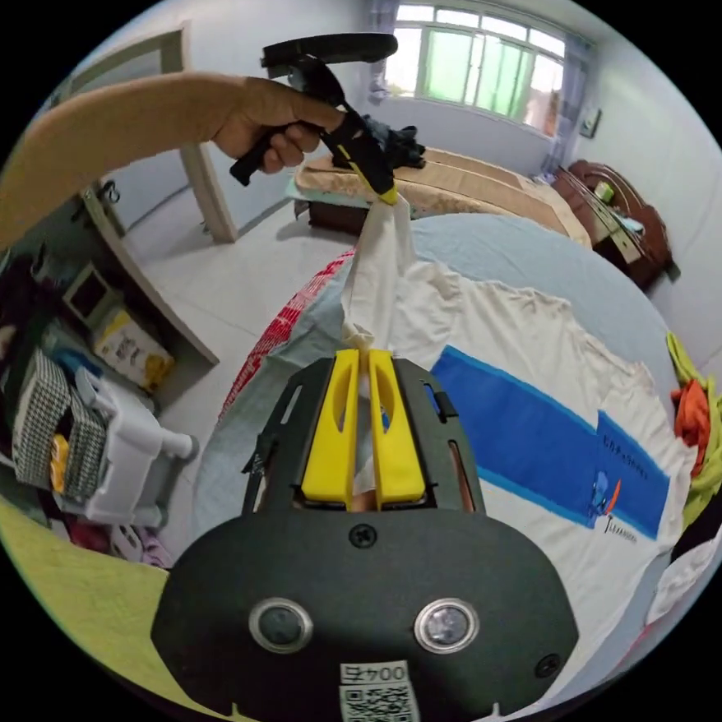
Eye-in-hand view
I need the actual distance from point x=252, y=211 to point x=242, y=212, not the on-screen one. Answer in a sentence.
The distance is about 0.13 metres.
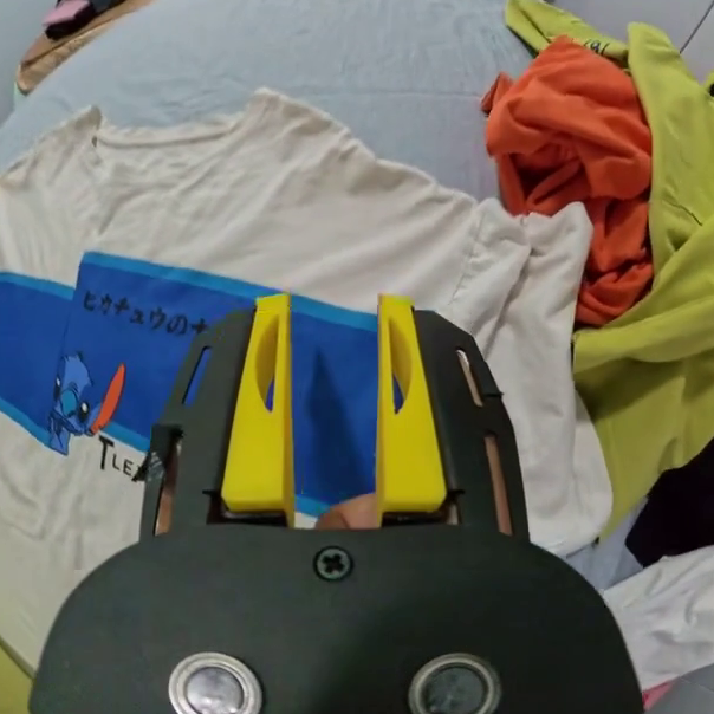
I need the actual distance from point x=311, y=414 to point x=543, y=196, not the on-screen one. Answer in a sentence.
The distance is about 0.25 metres.
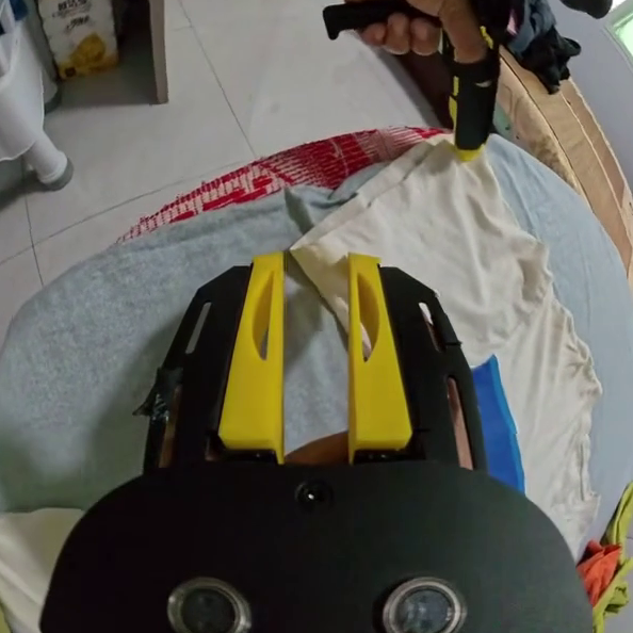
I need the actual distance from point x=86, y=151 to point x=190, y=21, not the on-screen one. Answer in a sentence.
The distance is about 0.91 metres.
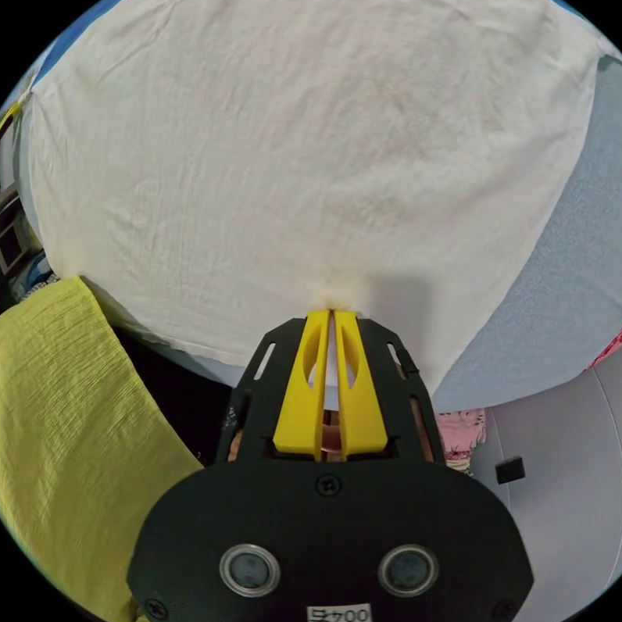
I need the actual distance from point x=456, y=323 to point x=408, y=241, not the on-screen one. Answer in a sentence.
The distance is about 0.10 metres.
